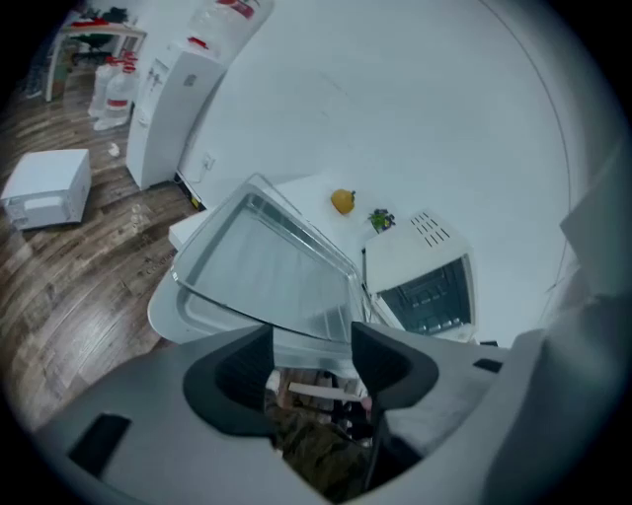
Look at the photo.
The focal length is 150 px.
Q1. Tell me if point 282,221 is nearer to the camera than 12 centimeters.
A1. no

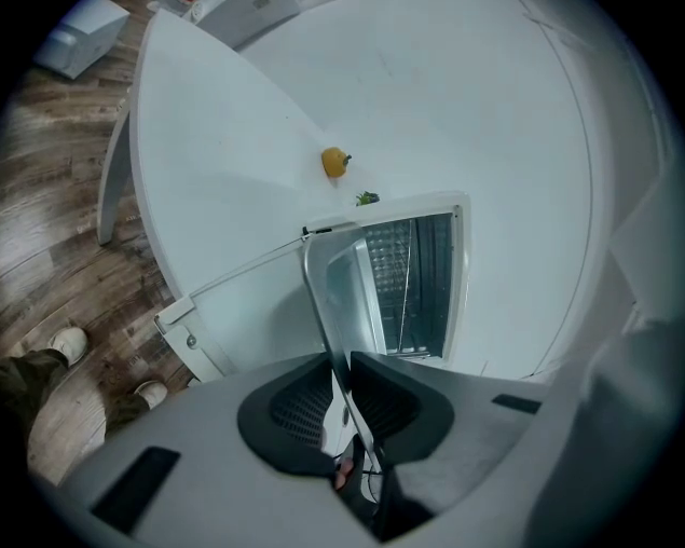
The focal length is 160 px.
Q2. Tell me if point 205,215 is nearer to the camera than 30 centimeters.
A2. yes

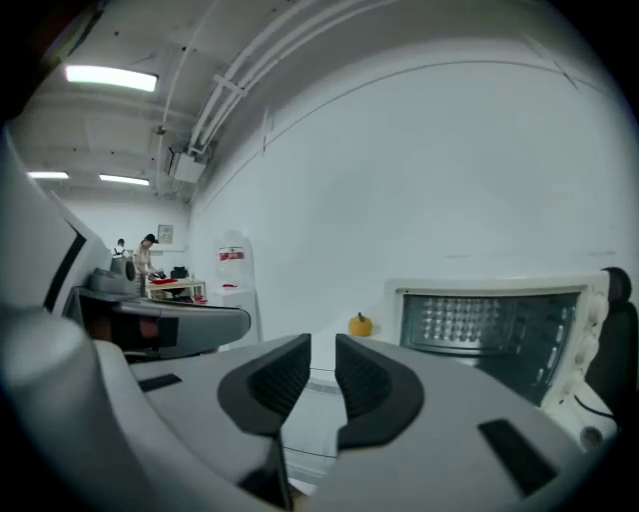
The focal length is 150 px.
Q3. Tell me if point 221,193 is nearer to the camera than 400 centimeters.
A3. yes

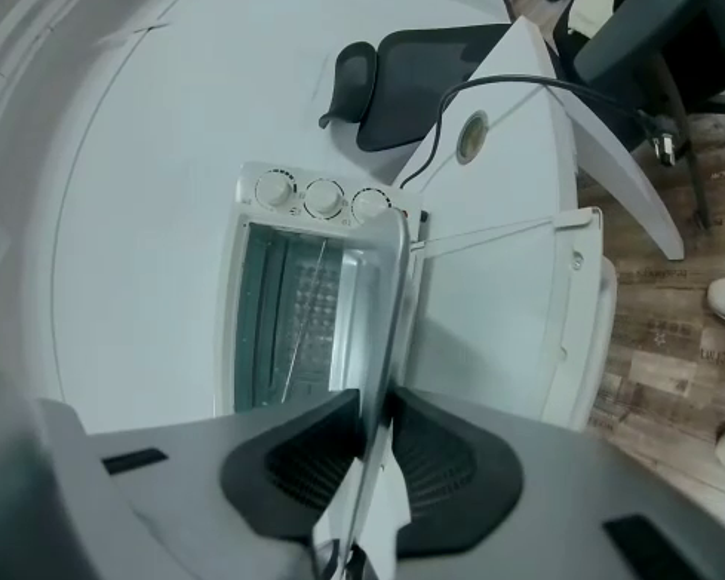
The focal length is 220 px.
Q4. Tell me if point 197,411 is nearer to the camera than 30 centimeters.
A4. no

